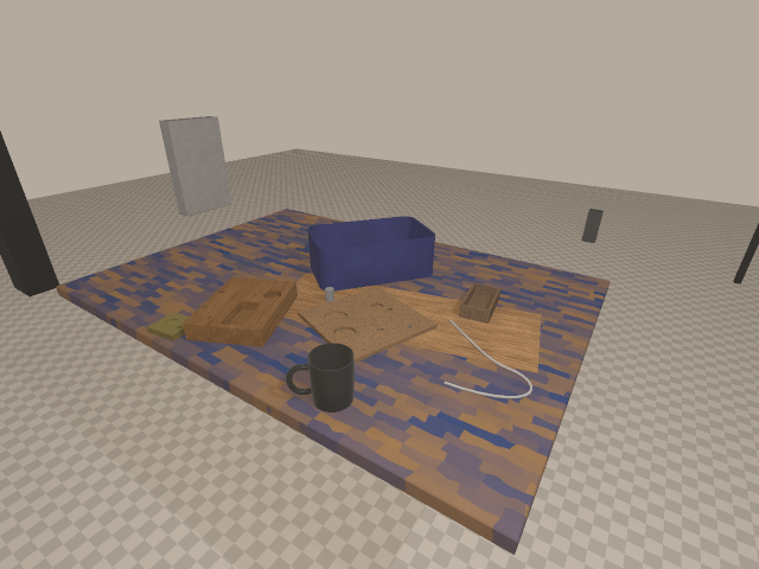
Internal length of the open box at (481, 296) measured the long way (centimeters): 11.2 cm
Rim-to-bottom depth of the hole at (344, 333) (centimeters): 0.6 cm
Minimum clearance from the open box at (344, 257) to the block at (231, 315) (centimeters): 6.4 cm
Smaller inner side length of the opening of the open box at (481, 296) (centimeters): 5.5 cm
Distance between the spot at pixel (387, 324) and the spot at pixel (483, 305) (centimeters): 24.1 cm
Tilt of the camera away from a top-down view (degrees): 63 deg
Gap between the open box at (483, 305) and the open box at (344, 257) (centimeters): 13.4 cm
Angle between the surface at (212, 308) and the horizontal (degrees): 0 deg
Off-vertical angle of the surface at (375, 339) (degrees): 90 deg
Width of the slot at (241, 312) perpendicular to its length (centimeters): 4.6 cm
